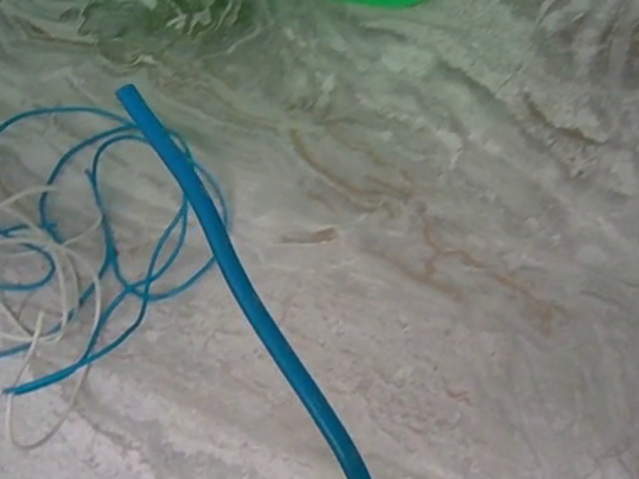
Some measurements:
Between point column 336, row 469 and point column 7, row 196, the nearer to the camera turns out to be point column 336, row 469.
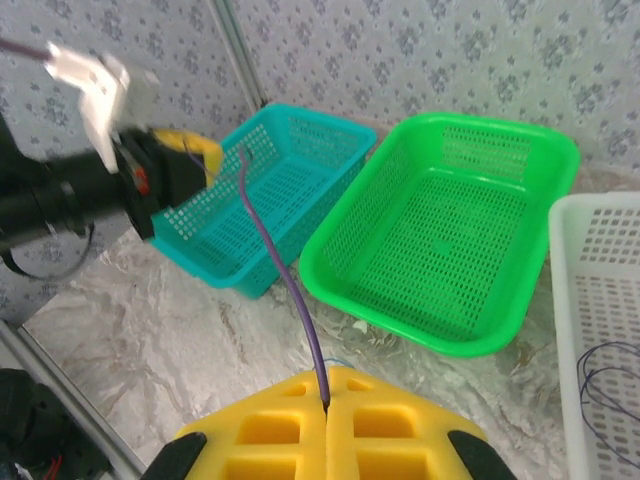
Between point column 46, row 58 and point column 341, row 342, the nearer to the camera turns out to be point column 46, row 58.
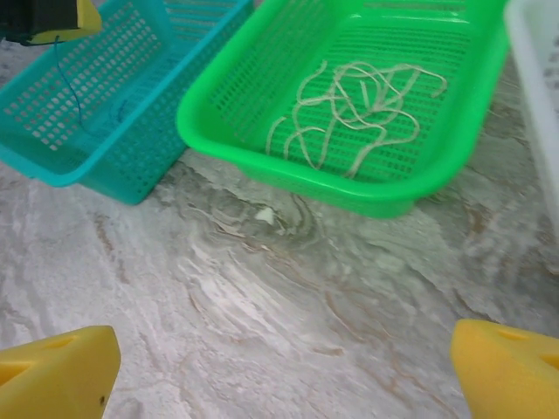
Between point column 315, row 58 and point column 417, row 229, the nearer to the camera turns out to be point column 417, row 229.
